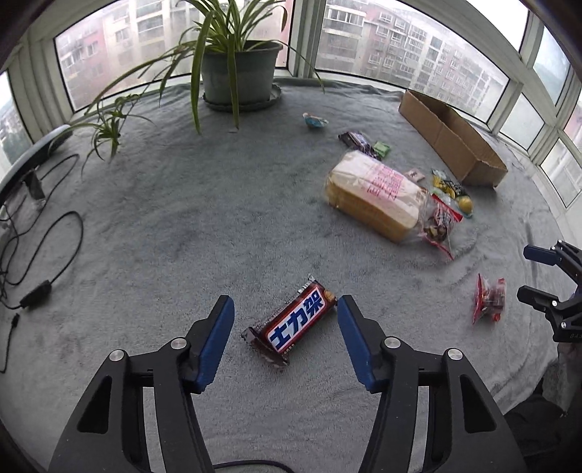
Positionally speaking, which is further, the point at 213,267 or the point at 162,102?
the point at 162,102

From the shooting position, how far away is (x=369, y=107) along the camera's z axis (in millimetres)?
408

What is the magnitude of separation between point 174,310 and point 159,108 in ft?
1.34

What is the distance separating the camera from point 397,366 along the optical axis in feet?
0.20

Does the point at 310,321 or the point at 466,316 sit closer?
the point at 310,321

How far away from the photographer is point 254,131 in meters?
0.30

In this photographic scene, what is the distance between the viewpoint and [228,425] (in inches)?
4.90

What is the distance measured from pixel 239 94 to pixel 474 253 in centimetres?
43.2

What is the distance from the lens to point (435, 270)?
8.26 inches

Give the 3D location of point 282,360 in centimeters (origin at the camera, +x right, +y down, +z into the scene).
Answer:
(-0.4, 8.6, 14.8)

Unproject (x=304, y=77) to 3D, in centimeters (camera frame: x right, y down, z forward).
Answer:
(4.1, -38.9, 42.3)

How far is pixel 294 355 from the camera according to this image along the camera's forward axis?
0.524 feet

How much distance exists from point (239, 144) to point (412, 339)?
311 mm

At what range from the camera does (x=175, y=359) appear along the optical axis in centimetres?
6.4

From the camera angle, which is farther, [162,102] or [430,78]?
[430,78]

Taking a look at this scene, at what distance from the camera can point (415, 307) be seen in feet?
0.61

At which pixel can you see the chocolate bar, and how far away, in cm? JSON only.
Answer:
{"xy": [291, 324], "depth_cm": 15.5}

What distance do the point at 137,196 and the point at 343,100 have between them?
1.436ft
